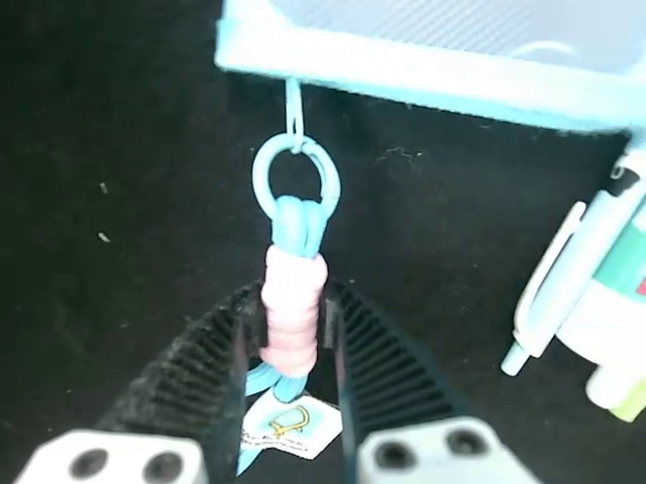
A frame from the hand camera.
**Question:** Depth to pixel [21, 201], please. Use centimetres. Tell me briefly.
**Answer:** Roughly 14.9 centimetres from the viewpoint.

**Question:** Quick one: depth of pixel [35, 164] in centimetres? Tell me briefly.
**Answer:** 14.5 centimetres or so.

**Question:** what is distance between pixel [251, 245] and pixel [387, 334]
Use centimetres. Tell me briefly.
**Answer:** Looks like 6.1 centimetres.

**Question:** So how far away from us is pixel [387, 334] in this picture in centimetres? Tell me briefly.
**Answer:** Estimated at 11.2 centimetres.

